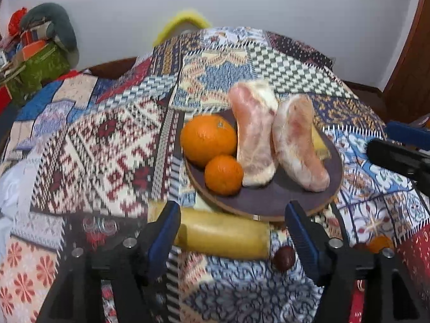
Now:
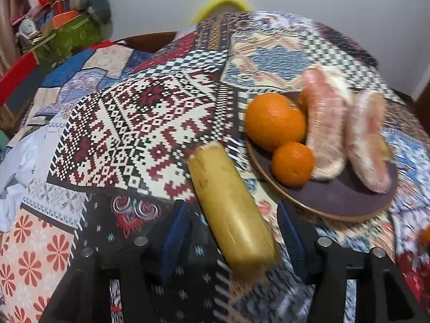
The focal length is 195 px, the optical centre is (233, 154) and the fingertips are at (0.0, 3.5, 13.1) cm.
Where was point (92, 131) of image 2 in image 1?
[63, 164]
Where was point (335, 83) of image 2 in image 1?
[261, 95]
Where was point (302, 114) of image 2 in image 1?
[232, 130]
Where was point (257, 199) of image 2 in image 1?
[196, 210]
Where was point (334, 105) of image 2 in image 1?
[261, 116]
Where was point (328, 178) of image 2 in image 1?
[260, 183]
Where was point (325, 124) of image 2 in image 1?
[252, 135]
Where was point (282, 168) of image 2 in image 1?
[211, 181]
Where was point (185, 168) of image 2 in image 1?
[135, 189]
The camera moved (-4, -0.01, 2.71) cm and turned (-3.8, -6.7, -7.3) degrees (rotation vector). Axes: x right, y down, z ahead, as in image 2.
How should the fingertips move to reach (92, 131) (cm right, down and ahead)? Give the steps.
Same point in image 1: (63, 164)
Lens distortion: too large to triangulate
Depth ~ 19.5 cm
Right of the camera ~ -17.6 cm
Down from the camera ~ -2.9 cm
From the fingertips = (right, down, depth) - fingertips = (-17.6, -2.9, 19.5) - (0.0, 3.5, 13.1) = (-17.6, -6.4, 6.4) cm
Would closing now pinch that exact spot? no
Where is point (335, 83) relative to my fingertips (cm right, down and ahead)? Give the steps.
Same point in image 1: (261, 95)
Lens distortion: too large to triangulate
Depth ~ 16.9 cm
Right of the camera ~ 10.3 cm
Down from the camera ~ -7.2 cm
From the fingertips = (right, down, depth) - fingertips = (10.3, -7.2, 16.9) - (0.0, 3.5, 13.1) = (10.3, -10.7, 3.8) cm
Would closing now pinch that exact spot? no
